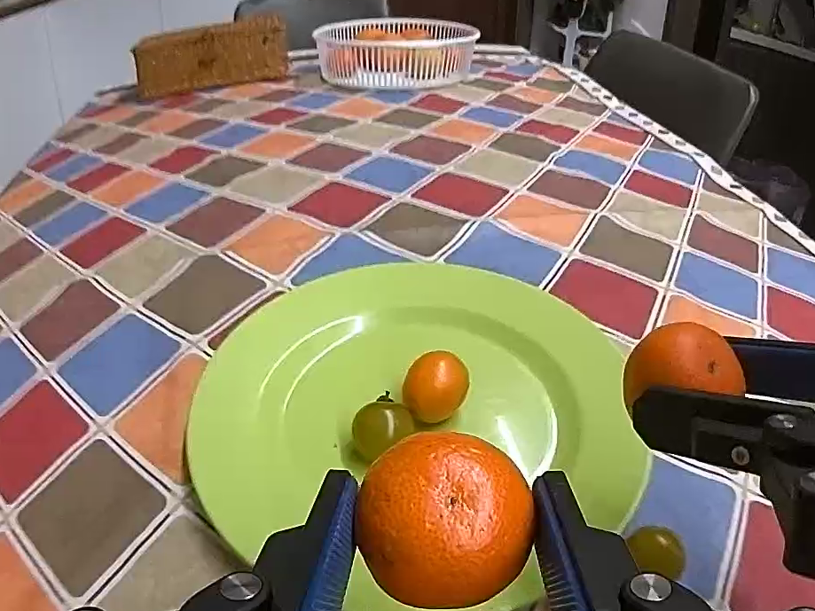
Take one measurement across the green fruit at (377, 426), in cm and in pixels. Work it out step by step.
Real size ≈ 2.9 cm
Edge pixels: (352, 444), (406, 406)
Size in pixels = √((406 − 352)² + (444 − 406)²) = 66 px
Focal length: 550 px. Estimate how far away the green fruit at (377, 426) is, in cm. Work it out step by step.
Distance = focal length × real size / size in pixels = 550 × 2.9 / 66 = 24.2 cm
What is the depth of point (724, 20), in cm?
149.4
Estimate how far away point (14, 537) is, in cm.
19.3
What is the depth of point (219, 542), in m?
0.210
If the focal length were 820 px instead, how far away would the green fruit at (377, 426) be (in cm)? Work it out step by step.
Distance = focal length × real size / size in pixels = 820 × 2.9 / 66 = 36.0 cm
